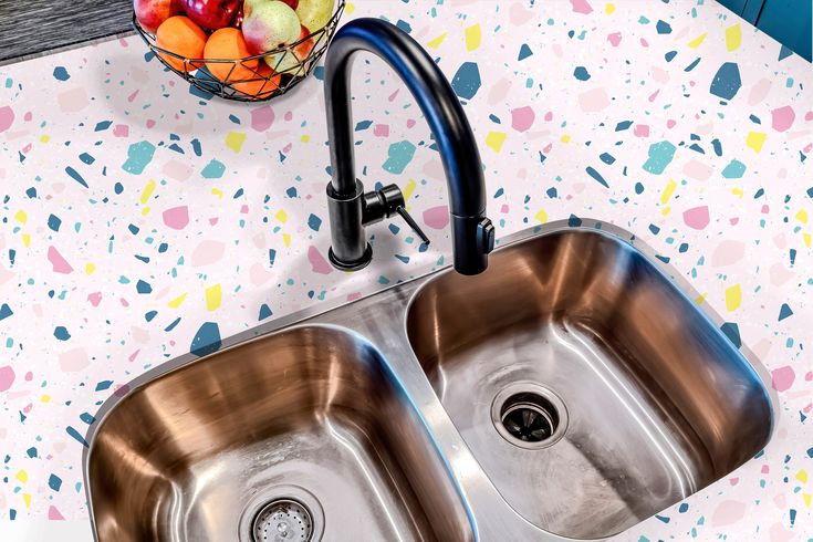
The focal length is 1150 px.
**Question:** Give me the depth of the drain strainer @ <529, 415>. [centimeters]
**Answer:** About 159.4 cm

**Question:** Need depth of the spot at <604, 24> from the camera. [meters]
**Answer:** About 1.749 m

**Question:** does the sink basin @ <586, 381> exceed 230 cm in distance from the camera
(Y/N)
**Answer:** N

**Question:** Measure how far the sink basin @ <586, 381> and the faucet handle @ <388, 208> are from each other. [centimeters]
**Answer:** About 40.2 cm

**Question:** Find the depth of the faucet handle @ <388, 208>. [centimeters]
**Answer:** About 142.8 cm

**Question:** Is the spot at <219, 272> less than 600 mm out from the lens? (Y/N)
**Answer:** N

